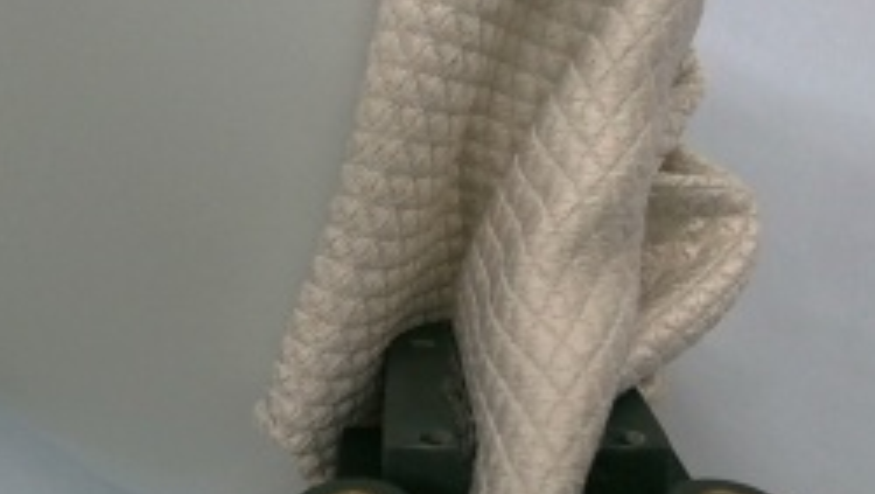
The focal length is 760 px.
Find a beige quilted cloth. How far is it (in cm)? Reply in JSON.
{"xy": [551, 278], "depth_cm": 8.2}
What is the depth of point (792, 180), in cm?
14.7
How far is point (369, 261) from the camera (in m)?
0.088
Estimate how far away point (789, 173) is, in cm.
14.8
